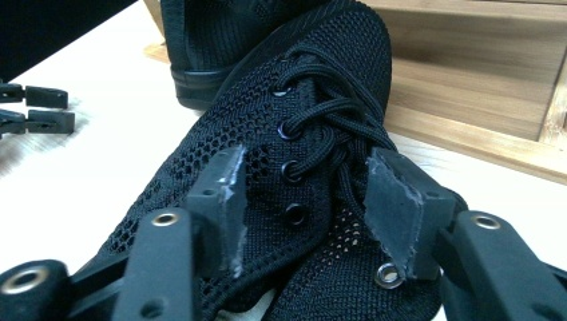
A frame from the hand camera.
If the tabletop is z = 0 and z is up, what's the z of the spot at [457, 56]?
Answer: It's 0 mm up.
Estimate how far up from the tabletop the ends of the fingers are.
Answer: The drop is 82 mm.
